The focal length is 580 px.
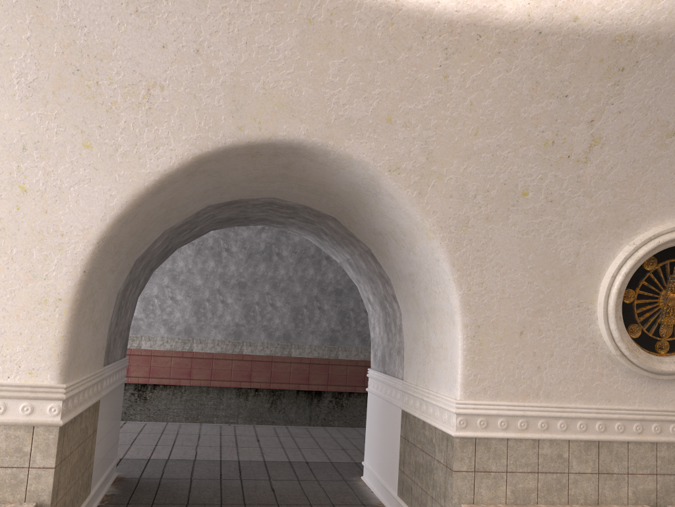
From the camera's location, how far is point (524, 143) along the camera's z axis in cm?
388

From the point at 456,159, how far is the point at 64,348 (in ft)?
9.31

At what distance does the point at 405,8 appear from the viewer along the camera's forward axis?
127 inches

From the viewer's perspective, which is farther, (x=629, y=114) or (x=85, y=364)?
(x=85, y=364)

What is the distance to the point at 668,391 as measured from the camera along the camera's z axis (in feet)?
15.1

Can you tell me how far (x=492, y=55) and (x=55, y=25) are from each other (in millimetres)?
2465

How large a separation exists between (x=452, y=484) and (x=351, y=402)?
8362 millimetres

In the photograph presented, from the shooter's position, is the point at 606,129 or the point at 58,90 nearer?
the point at 58,90

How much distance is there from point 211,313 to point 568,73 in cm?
947

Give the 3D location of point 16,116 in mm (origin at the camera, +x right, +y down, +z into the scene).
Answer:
(-1870, -796, 3402)

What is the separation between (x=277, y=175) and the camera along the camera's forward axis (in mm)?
4583

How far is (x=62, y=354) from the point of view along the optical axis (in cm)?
377

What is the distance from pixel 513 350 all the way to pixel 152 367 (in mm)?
8944

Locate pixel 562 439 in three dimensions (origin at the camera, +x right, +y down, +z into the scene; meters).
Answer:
(1.68, 1.39, 4.37)

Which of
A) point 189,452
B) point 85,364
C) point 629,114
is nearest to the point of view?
point 629,114

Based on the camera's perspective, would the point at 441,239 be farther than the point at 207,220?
No

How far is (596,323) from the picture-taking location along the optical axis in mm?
4458

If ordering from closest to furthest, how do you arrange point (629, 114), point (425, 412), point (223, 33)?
point (223, 33) → point (629, 114) → point (425, 412)

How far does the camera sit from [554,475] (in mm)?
4341

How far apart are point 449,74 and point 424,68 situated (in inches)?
6.6

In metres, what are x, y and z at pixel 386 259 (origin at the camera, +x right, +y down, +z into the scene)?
(0.45, 0.05, 5.33)

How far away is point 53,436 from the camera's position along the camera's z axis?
12.2ft

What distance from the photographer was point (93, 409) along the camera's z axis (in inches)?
187
